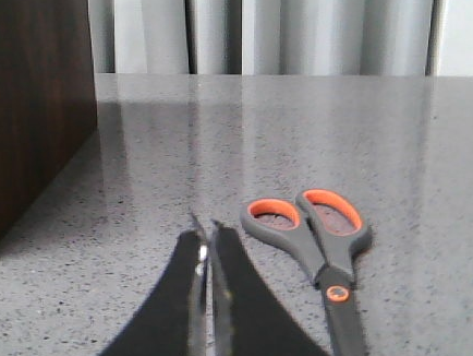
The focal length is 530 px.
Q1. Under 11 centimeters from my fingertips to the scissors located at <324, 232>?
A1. No.

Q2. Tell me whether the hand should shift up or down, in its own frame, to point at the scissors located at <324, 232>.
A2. Down.

